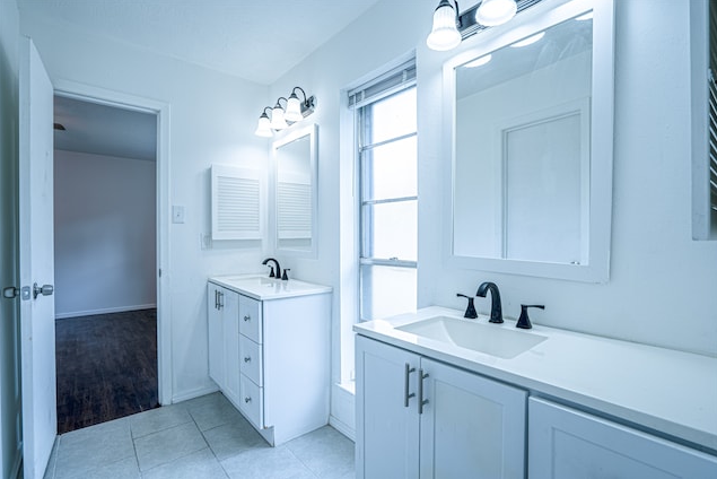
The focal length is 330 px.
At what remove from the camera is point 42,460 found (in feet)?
5.20

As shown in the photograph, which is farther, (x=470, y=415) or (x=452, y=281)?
(x=452, y=281)

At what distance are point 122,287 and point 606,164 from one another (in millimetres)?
6343

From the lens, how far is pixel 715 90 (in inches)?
25.1

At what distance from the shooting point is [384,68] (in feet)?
6.10

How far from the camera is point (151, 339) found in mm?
3943

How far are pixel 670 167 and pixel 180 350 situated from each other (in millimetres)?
2858

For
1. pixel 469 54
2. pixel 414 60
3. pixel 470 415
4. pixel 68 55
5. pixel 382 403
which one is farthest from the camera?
pixel 68 55

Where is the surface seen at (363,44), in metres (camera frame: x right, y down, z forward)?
(0.03, -1.15, 1.96)

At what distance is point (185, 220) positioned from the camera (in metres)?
2.49

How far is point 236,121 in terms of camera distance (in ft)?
8.96

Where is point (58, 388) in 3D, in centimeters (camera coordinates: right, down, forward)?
(-238, 118, 264)

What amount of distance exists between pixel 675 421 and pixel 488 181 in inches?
39.3

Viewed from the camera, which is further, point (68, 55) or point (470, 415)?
point (68, 55)

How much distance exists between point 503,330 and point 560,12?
1.12 m

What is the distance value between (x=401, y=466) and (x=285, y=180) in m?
2.12

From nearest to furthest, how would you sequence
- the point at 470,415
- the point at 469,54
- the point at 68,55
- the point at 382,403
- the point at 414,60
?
the point at 470,415, the point at 382,403, the point at 469,54, the point at 414,60, the point at 68,55

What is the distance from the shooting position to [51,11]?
75.8 inches

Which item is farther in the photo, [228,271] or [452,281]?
[228,271]

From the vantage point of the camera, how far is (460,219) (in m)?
1.49

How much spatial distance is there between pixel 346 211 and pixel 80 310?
5122 mm

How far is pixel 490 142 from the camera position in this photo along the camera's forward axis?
1.40 metres

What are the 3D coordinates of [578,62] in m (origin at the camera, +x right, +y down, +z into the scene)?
(0.74, -0.60, 1.13)
